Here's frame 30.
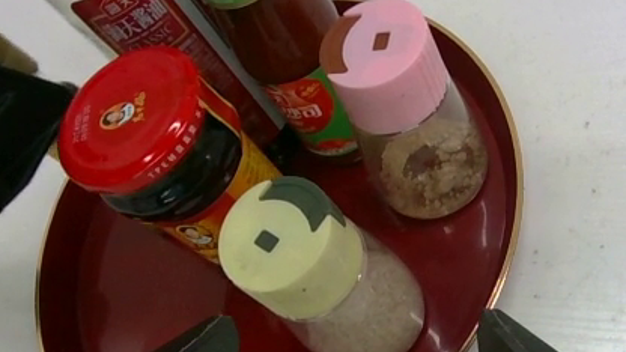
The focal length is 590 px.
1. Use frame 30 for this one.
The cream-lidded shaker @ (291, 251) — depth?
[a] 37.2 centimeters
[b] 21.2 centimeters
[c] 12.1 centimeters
b
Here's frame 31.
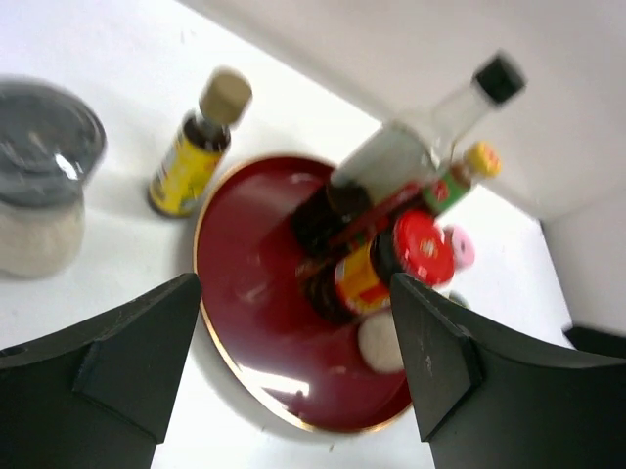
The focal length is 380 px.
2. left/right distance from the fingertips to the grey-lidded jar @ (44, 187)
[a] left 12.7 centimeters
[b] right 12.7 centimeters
a
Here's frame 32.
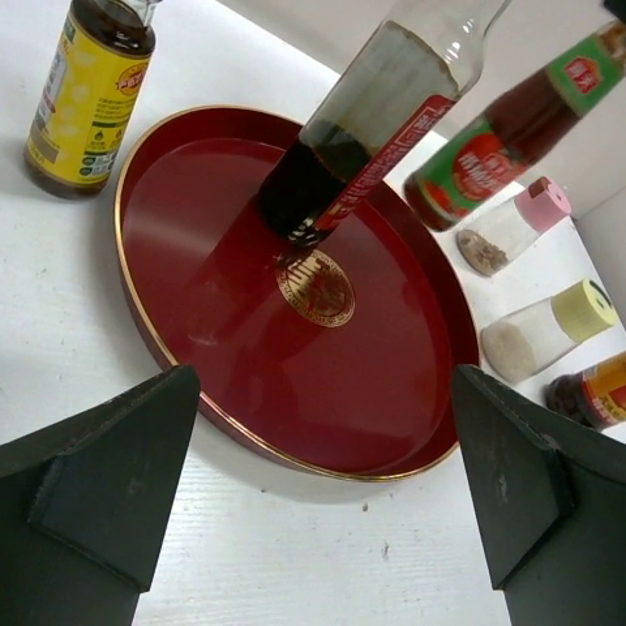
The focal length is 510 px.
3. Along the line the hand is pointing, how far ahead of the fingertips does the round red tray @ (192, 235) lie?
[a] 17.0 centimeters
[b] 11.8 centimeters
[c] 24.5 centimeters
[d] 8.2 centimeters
a
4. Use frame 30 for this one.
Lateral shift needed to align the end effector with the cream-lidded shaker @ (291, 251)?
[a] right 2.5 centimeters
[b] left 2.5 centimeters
b
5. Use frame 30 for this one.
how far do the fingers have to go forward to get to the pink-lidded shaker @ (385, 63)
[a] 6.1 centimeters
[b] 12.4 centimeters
b
